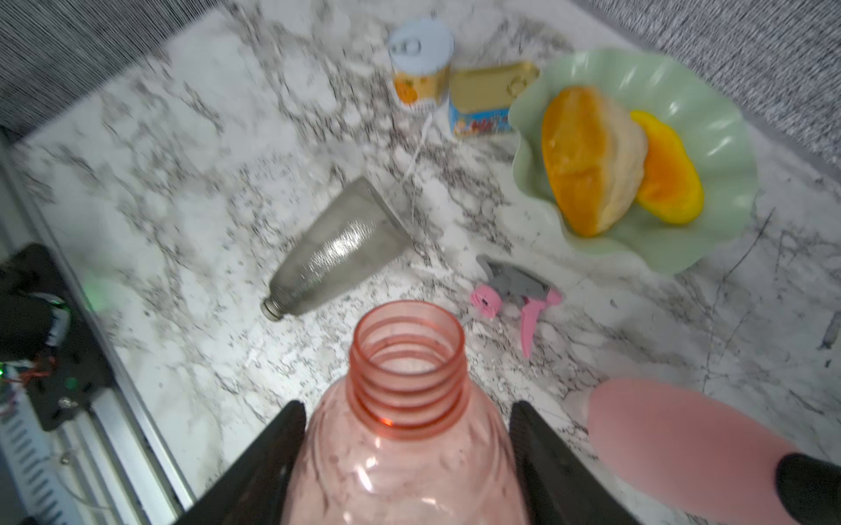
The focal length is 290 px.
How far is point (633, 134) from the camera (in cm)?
27.0
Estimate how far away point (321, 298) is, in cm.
30.2
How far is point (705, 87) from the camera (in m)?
0.30
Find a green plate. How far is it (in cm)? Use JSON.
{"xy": [646, 81], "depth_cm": 32.0}
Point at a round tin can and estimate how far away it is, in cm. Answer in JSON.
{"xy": [422, 44], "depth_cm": 33.4}
